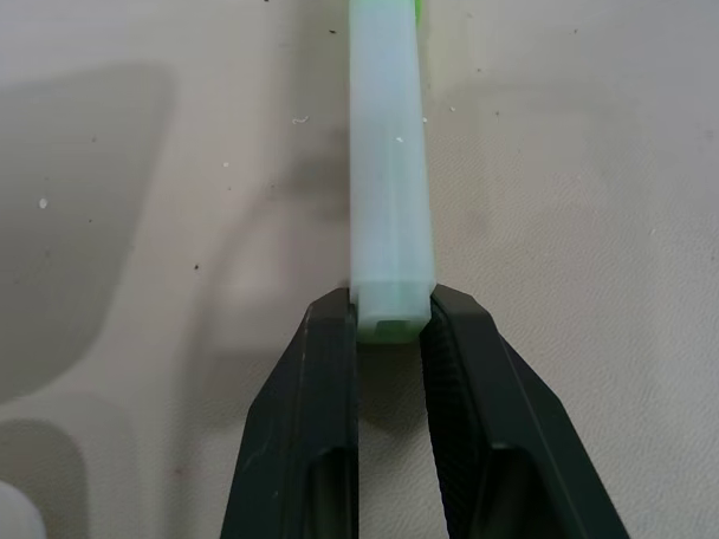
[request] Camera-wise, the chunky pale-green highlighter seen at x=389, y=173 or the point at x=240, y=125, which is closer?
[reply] The chunky pale-green highlighter seen at x=389, y=173
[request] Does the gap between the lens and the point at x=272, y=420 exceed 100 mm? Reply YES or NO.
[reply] NO
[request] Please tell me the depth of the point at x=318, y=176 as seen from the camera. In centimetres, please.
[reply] 11.7 cm
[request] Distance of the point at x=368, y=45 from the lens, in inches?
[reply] 4.1 in
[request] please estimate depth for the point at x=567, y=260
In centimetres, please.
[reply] 10.7 cm
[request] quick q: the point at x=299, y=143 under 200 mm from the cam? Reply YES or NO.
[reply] YES
